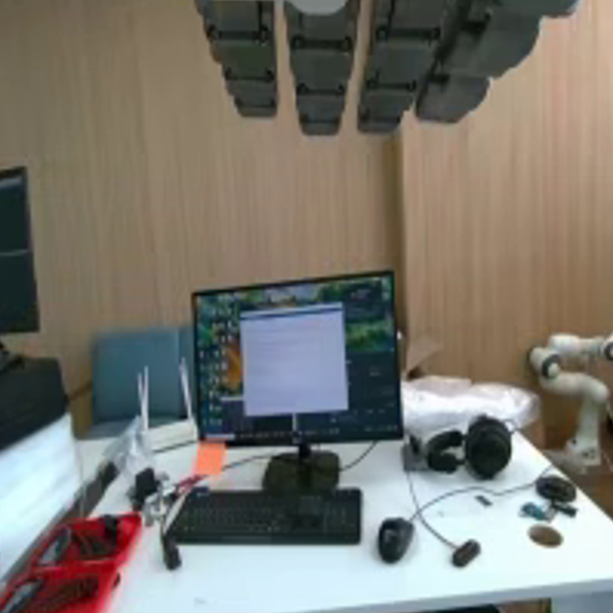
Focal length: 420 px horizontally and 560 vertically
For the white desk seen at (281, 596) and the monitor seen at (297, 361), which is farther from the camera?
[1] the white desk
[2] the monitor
[2] the monitor
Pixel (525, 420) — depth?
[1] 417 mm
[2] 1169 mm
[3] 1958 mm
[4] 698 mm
[2] 1169 mm
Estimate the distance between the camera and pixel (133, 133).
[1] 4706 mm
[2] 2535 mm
[2] 2535 mm
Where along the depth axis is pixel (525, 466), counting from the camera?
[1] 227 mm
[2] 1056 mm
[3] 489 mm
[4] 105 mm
[2] 1056 mm
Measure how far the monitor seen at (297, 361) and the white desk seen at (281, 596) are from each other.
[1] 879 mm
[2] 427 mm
[2] 427 mm
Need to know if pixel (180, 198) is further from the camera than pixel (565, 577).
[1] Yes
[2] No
[1] Yes
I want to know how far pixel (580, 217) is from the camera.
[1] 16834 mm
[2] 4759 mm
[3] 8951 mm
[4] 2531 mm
[4] 2531 mm
